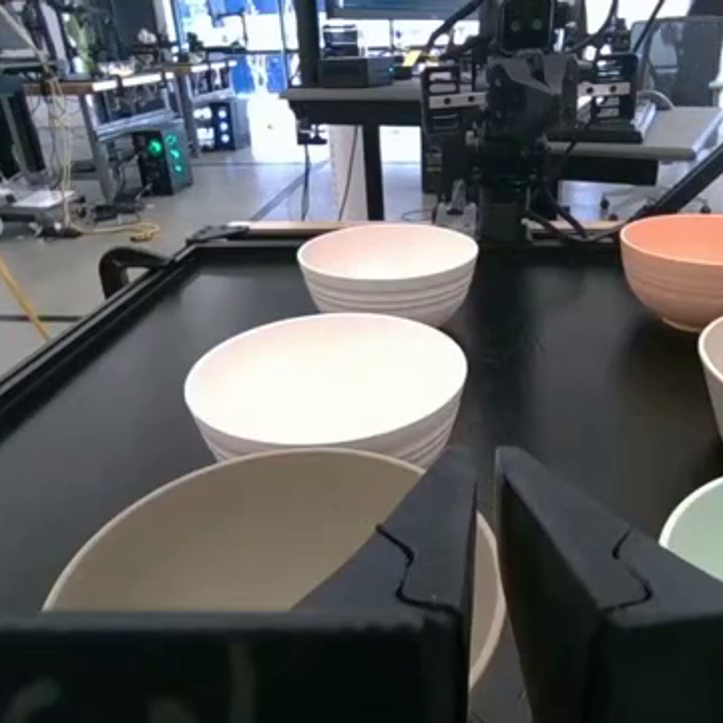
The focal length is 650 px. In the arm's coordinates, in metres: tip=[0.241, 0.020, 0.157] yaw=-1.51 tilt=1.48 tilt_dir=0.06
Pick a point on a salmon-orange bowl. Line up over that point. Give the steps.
Salmon-orange bowl: at (689, 272)
Where the gripper would land: below the image
Offset right in the image: about 0.191 m
Offset up in the image: about 0.391 m
Image right, in the arm's axes = (cos(yaw), sin(yaw)) = (cos(-1.51), sin(-1.51)) = (0.061, -0.998)
Image up, in the arm's axes = (-sin(yaw), cos(yaw)) = (0.998, 0.061)
Move = offset right * image right + offset up * image up = 0.191 * (0.061, -0.998) + 0.391 * (0.998, 0.061) = (0.402, -0.167) m
Target = tip + move = (0.241, 0.020) + (0.402, -0.167) = (0.643, -0.147) m
Distance to move = sqrt(0.402^2 + (-0.167)^2) = 0.435 m
Lined up to begin with (within 0.02 m)? 0.435 >= 0.02, so no
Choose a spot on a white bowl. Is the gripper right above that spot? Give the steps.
White bowl: at (332, 380)
Where the gripper would land: below the image
Offset right in the image: about -0.072 m
Offset up in the image: about 0.280 m
Image right, in the arm's axes = (cos(yaw), sin(yaw)) = (cos(-1.51), sin(-1.51)) = (0.061, -0.998)
Image up, in the arm's axes = (-sin(yaw), cos(yaw)) = (0.998, 0.061)
Move = offset right * image right + offset up * image up = -0.072 * (0.061, -0.998) + 0.280 * (0.998, 0.061) = (0.275, 0.089) m
Target = tip + move = (0.241, 0.020) + (0.275, 0.089) = (0.516, 0.109) m
Distance to move = sqrt(0.275^2 + 0.089^2) = 0.289 m
Lined up (within 0.02 m)? 0.289 >= 0.02, so no
